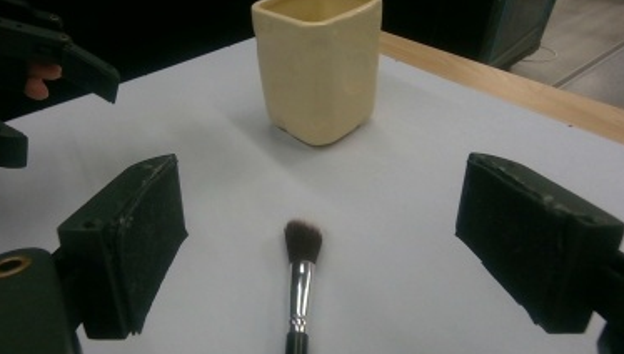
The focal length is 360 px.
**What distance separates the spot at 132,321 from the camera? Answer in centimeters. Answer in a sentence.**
The picture puts the spot at 132,321 at a depth of 7.0 cm.

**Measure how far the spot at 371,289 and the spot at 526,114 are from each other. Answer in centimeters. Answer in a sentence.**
The 3D distance between the spot at 371,289 and the spot at 526,114 comes to 25.0 cm.

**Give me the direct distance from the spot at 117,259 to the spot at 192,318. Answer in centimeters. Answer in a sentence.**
From the spot at 117,259 to the spot at 192,318 it is 16.2 cm.

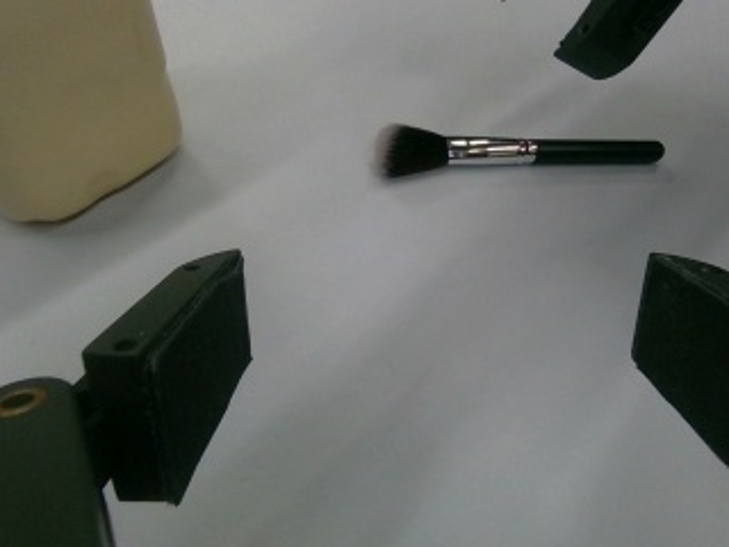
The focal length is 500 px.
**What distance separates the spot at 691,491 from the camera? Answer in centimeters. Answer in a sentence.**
The picture puts the spot at 691,491 at a depth of 16.4 cm.

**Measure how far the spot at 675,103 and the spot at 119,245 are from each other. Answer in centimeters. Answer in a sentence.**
The 3D distance between the spot at 675,103 and the spot at 119,245 comes to 31.5 cm.

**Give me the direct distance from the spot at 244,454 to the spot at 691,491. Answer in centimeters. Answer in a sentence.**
From the spot at 244,454 to the spot at 691,491 it is 15.3 cm.

